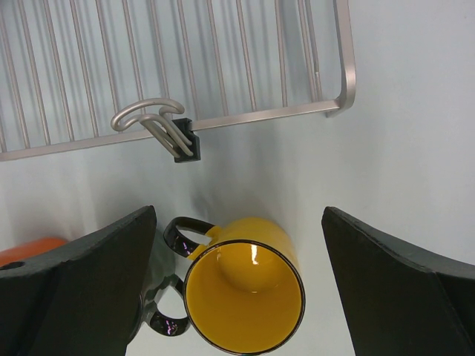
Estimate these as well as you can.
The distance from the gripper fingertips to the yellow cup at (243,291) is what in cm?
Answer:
15.8
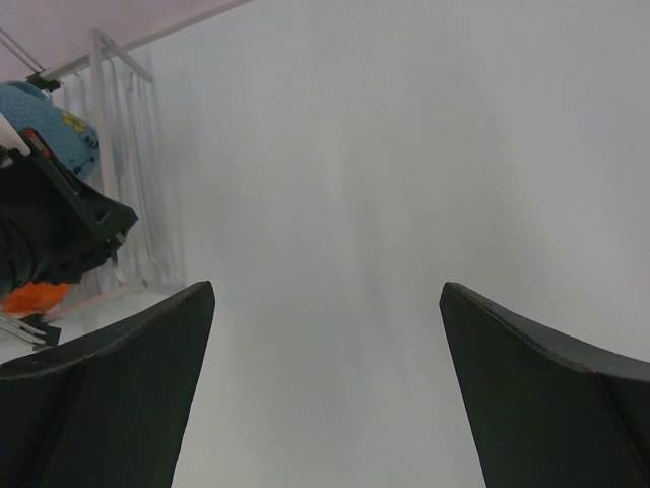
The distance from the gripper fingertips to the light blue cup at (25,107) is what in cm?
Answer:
41.3
